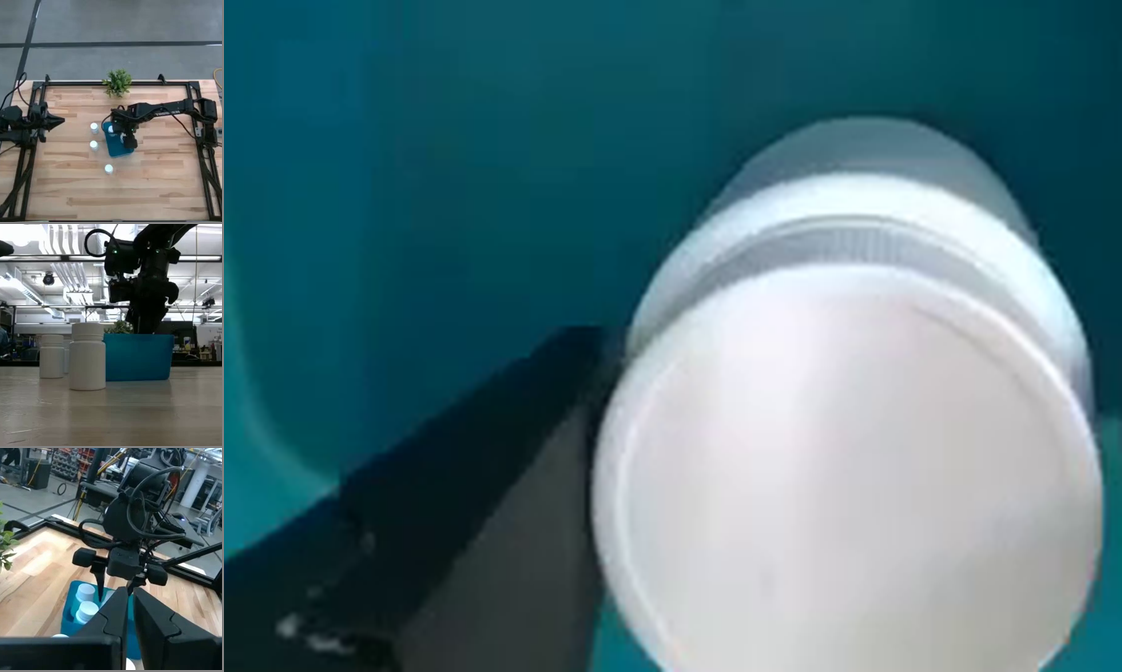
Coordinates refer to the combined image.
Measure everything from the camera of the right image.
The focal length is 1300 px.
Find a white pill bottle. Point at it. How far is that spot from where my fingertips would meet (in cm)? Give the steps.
Where the fingertips would meet: at (901, 397), depth ≈ 10.9 cm
White pill bottle: at (845, 479), depth ≈ 8.8 cm
Ahead = object depth − fingertip depth = 8.8 − 10.9 = -2.1 cm
Right of the fingertips ≈ -0.6 cm
Down from the fingertips ≈ 0.2 cm
Straight-line distance = √(ahead² + right² + down²) = √((-2.1)² + (-0.6)² + 0.2²) = 2.2 cm
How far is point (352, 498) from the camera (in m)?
0.073
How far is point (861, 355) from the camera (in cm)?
8.7
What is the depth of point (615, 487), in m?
0.089
